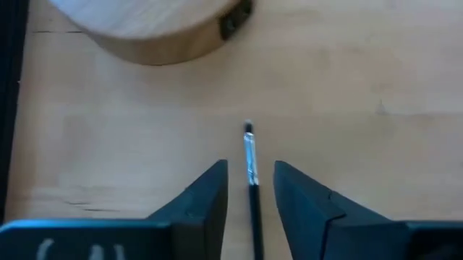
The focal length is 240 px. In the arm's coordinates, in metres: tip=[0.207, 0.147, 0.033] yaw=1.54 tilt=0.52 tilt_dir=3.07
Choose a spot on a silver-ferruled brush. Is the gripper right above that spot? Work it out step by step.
Silver-ferruled brush: pixel (251, 154)
Spot straight below the gripper: (248, 173)
Error right in the picture ≈ 0.002 m
Error up in the picture ≈ 0.011 m
Picture right, in the arm's axes = (cos(yaw), sin(yaw)) = (cos(1.54), sin(1.54)) = (0.031, 1.000)
Picture up, in the arm's axes = (-sin(yaw), cos(yaw)) = (-1.000, 0.031)
Move = error right · picture right + error up · picture up = 0.002 · (0.031, 1.000) + 0.011 · (-1.000, 0.031) = (-0.011, 0.002) m
Target = tip + move = (0.207, 0.147) + (-0.011, 0.002) = (0.196, 0.149) m
Distance to move = √((-0.011)² + 0.002²) = 0.011 m
Lined up (within 0.02 m)? 0.011 < 0.02, so yes
